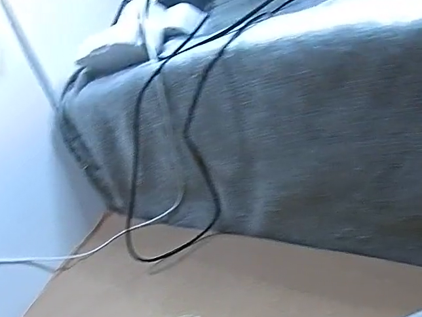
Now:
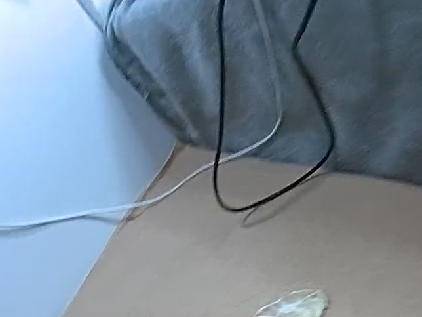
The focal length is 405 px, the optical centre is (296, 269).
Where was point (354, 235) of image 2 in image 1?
[228, 277]
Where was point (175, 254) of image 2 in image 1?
[97, 295]
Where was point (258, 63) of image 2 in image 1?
[165, 146]
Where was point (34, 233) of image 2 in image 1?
out of view
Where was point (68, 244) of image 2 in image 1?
[13, 283]
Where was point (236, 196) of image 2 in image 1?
[146, 250]
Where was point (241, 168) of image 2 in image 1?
[153, 231]
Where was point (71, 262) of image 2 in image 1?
[14, 299]
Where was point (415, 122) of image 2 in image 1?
[269, 190]
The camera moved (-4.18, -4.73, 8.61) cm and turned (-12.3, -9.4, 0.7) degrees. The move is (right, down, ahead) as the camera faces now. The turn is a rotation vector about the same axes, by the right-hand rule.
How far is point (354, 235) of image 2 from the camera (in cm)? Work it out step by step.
In image 1: (228, 277)
Lens distortion: small
Without the rotation = (228, 277) rotated by (12.3, 9.4, -0.7) degrees = (294, 190)
Shift in x = 294 - 354 = -60 px
Pixels from centre = 294 - 296 = -2 px
Depth = (focal length * move right - pixels from centre * move ahead) / shift = (405 * (-4.18) - (-2) * 8.61) / (-60) = (-1692.9 - (-17.22)) / (-60) = -1675.68 / (-60) = 27.9 cm
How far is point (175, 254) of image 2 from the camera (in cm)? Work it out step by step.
In image 1: (97, 295)
Lens distortion: too large to triangulate
Estimated depth ~ 35.5 cm
